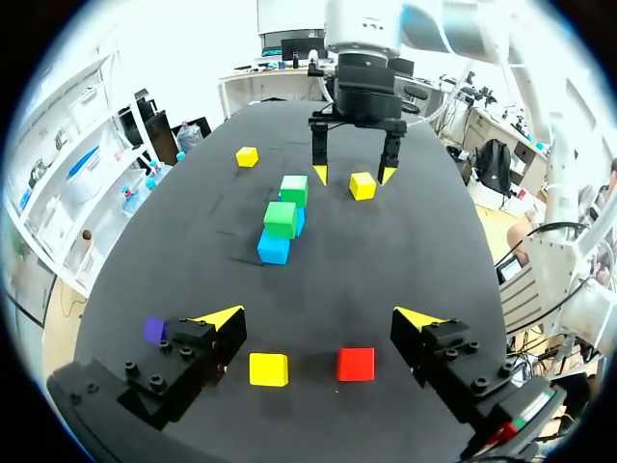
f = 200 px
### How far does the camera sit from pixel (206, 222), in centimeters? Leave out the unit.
28.0

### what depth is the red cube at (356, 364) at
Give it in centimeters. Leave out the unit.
14.6

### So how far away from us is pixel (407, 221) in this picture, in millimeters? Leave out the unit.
282

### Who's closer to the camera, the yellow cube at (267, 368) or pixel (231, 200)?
yellow cube at (267, 368)

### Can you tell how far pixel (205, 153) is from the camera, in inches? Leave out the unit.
16.3

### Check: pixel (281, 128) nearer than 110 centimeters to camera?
yep

